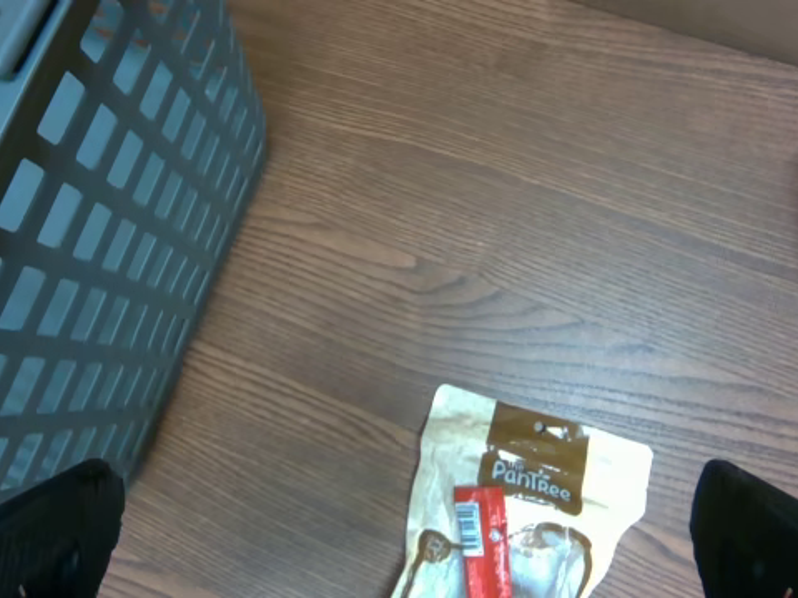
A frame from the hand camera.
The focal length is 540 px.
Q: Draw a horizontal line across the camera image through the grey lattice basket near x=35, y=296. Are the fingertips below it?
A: Yes.
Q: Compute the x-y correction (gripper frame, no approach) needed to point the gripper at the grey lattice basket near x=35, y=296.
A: Move 145 mm left and 21 mm down.
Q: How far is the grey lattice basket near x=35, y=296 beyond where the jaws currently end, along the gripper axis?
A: Around 123 mm forward.
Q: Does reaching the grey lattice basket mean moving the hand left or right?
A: I'm going with left.
